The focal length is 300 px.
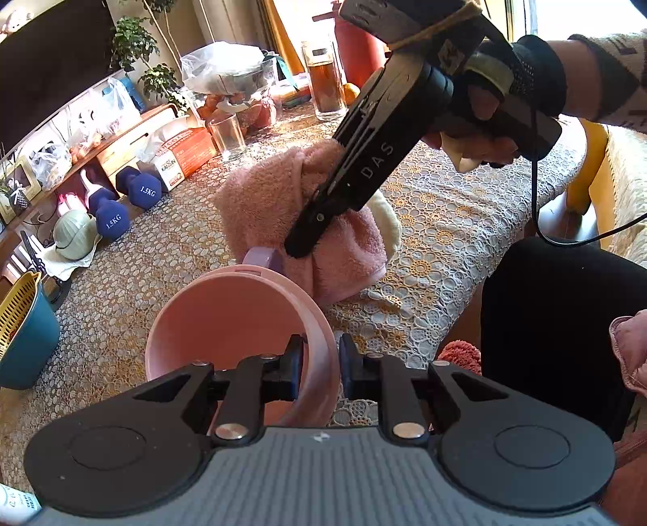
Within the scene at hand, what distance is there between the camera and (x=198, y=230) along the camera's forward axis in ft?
1.239

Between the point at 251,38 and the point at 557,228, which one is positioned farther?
the point at 251,38

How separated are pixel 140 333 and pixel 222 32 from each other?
1.794 metres

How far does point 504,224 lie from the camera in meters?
0.278

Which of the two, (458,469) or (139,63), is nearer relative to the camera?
(458,469)

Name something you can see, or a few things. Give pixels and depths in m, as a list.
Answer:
- dark-clad leg [558, 324]: 0.243 m
- fluffy pink towel [283, 219]: 0.183 m
- pink cup [239, 324]: 0.159 m
- lilac handle [263, 257]: 0.180 m

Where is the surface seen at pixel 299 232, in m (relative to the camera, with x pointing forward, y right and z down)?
(0.176, -0.012, -0.022)

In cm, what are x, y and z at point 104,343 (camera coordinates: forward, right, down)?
(27.8, -24.8, 8.5)

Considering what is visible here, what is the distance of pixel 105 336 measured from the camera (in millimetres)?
286

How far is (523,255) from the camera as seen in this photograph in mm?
308

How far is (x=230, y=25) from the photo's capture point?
4.094ft

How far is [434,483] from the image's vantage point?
0.142ft

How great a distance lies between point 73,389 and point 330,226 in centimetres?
33.8

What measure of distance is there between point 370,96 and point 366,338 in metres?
0.173

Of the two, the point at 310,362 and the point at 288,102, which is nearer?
the point at 310,362

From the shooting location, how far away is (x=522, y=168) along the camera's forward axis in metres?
0.331

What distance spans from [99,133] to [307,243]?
1.785 metres

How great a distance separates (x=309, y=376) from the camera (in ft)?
0.379
